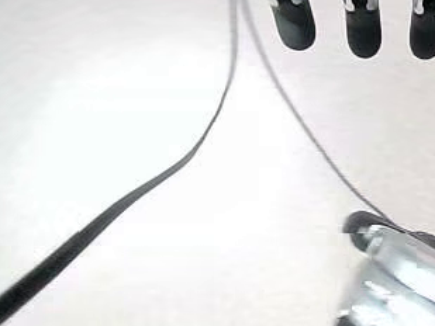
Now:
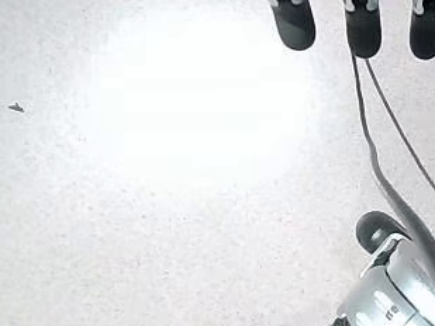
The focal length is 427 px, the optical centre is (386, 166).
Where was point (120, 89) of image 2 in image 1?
[84, 143]
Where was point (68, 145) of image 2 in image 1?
[41, 210]
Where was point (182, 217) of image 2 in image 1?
[171, 257]
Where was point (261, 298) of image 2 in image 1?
[266, 321]
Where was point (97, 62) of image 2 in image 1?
[56, 121]
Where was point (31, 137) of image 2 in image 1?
[2, 209]
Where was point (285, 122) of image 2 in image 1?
[256, 144]
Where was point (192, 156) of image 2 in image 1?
[169, 195]
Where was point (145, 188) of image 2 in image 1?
[128, 237]
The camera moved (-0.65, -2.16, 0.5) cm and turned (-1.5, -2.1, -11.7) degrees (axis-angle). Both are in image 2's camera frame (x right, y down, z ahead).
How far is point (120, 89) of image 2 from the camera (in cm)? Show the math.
Match in image 1: (84, 143)
Lens distortion: too large to triangulate
Estimated depth ≈ 62.8 cm
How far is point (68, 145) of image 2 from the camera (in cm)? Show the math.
Match in image 1: (41, 210)
Lens distortion: too large to triangulate
Estimated depth ≈ 61.5 cm
